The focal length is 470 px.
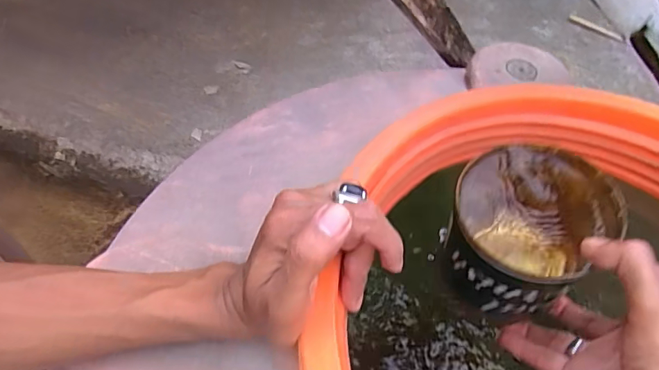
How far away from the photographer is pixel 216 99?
1858mm

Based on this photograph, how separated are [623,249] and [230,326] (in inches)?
9.19

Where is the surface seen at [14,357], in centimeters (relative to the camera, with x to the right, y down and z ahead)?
(-17.9, 9.8, 26.8)

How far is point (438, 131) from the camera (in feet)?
1.255

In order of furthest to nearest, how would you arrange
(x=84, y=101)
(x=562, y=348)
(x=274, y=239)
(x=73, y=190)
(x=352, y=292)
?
1. (x=84, y=101)
2. (x=73, y=190)
3. (x=562, y=348)
4. (x=352, y=292)
5. (x=274, y=239)

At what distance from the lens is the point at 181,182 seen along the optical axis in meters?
0.444

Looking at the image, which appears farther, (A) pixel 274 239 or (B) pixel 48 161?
(B) pixel 48 161

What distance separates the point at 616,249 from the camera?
269 millimetres

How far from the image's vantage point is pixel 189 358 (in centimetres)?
31.4

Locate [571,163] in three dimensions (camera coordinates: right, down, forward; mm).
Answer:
(167, -15, 327)

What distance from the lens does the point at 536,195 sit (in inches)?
12.69

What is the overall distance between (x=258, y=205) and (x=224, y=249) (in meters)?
0.051

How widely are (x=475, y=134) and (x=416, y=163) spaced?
6.6cm

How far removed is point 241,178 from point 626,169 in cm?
34.7

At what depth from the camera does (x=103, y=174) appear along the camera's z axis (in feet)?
5.424

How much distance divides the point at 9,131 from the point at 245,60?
927 mm

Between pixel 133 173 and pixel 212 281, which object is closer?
pixel 212 281

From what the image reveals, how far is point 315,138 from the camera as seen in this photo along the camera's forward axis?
46.0 cm

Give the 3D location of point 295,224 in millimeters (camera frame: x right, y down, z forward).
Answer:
(-18, 21, 249)

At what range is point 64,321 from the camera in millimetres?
274

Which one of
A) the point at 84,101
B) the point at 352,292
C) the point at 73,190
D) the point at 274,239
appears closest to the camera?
the point at 274,239

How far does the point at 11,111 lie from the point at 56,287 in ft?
6.007

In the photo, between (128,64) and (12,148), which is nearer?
(12,148)
